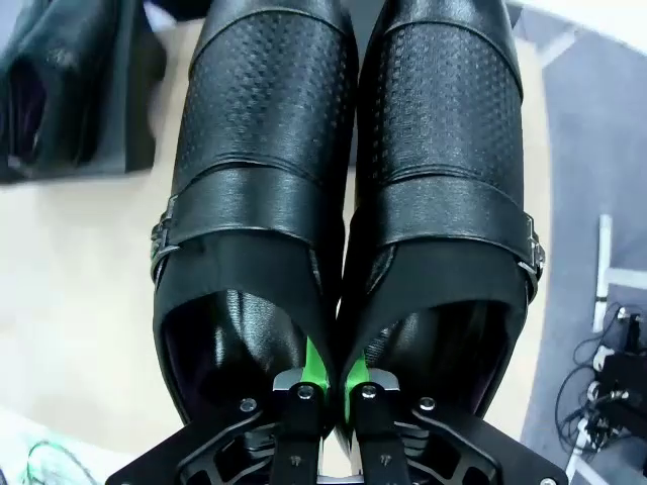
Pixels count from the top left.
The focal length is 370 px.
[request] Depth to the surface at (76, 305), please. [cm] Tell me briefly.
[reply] Somewhere near 41.1 centimetres.
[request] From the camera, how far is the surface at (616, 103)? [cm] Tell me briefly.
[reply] About 117.9 centimetres from the camera.
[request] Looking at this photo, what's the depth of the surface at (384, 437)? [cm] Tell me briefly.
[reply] The depth is 8.7 centimetres.
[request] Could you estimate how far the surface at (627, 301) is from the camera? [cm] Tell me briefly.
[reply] Estimated at 119.9 centimetres.
